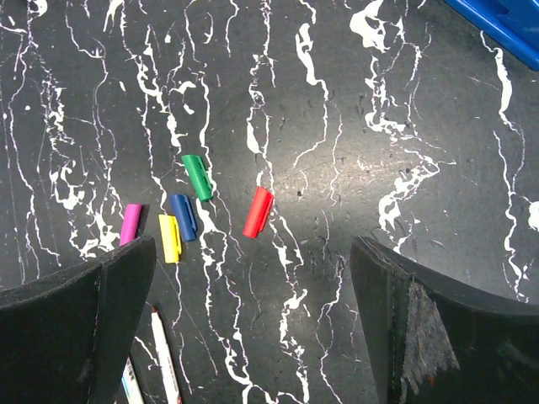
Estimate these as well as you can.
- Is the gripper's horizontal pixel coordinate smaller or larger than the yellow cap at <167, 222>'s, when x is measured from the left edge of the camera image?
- larger
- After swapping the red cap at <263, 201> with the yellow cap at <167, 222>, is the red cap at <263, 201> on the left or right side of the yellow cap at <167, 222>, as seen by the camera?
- left
